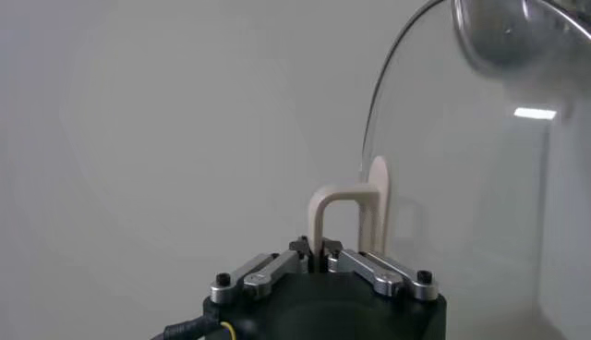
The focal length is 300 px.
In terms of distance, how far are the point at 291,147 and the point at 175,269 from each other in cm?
41.5

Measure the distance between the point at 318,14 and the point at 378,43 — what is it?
12.2 cm

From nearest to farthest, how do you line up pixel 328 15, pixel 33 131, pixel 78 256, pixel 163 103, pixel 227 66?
1. pixel 328 15
2. pixel 227 66
3. pixel 163 103
4. pixel 33 131
5. pixel 78 256

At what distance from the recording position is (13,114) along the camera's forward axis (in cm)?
70.6

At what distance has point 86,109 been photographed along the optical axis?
0.67 meters

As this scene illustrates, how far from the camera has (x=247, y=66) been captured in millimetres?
590

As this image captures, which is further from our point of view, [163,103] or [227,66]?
[163,103]

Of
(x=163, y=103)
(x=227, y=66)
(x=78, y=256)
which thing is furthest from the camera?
(x=78, y=256)

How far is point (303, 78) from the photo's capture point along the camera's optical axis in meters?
0.58

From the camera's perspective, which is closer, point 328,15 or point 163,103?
point 328,15

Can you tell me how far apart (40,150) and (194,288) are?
1.616ft

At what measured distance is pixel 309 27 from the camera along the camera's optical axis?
55.8 cm

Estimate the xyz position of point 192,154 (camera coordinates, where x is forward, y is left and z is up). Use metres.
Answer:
(0.654, 0.229, 0.039)

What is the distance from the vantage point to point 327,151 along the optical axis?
60.2 centimetres

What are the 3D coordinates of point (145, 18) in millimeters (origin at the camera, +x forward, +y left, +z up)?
(597, 304, 307)

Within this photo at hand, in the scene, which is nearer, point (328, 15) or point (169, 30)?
point (328, 15)

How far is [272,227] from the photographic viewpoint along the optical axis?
0.66 metres

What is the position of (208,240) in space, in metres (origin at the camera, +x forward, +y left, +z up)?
(0.695, 0.207, -0.155)

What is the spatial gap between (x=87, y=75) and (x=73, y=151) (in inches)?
7.13

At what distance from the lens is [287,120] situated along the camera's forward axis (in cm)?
60.3

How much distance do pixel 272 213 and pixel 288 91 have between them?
25.7 centimetres

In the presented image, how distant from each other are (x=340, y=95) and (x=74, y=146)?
61.7 cm

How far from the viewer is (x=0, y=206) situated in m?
0.77
